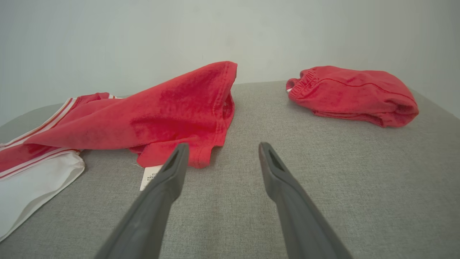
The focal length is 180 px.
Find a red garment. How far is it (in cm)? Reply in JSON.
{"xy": [364, 95], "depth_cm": 22.3}
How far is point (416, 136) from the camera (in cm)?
21.4
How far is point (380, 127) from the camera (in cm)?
23.2
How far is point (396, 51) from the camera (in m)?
0.479
